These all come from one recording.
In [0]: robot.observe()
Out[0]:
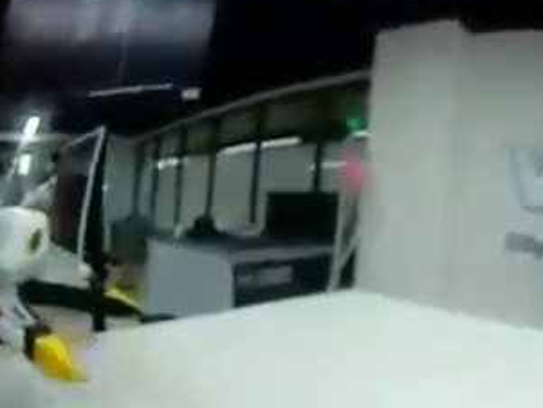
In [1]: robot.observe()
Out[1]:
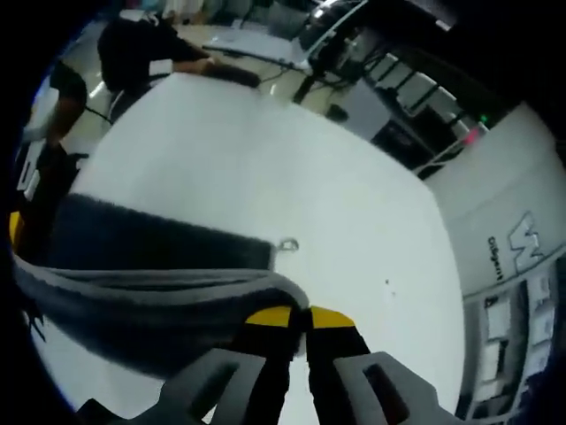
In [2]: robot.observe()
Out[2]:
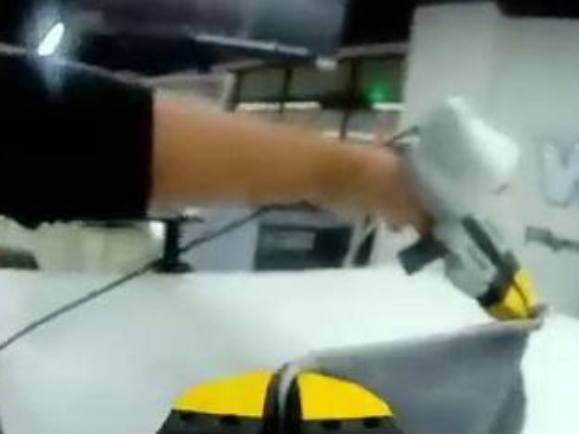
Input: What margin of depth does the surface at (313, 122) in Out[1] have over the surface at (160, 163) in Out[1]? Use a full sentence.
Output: From the camera, the surface at (313, 122) in Out[1] is more distant than the surface at (160, 163) in Out[1] by 0.8 ft.
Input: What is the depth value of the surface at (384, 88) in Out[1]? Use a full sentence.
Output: From where the picture was taken, the surface at (384, 88) in Out[1] is about 6.3 ft away.
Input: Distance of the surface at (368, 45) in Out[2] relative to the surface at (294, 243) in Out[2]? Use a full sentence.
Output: Taking depth into account, the surface at (294, 243) in Out[2] and the surface at (368, 45) in Out[2] are 7.7 ft apart.
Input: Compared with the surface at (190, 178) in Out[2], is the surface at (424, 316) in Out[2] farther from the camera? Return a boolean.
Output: true
